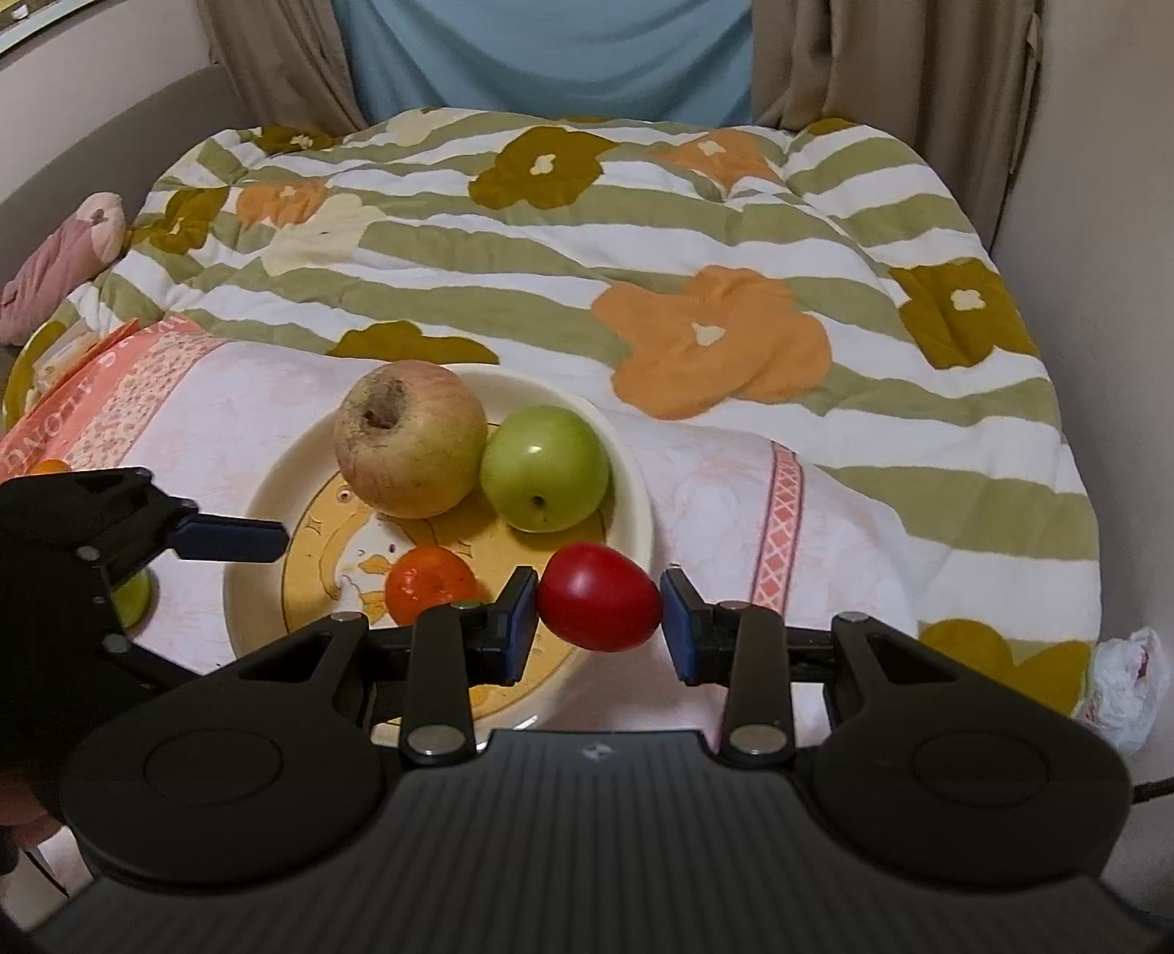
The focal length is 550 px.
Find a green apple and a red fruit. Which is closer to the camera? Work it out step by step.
Green apple: at (544, 465), depth ~ 22.0 cm
Red fruit: at (596, 601), depth ~ 13.3 cm
Compare the depths: 13.3 < 22.0
Answer: red fruit
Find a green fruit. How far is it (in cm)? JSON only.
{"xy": [132, 597], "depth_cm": 22.2}
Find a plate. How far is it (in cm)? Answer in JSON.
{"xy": [344, 548], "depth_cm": 25.1}
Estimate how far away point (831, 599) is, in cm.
22.0
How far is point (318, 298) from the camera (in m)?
0.756
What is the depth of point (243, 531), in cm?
18.5
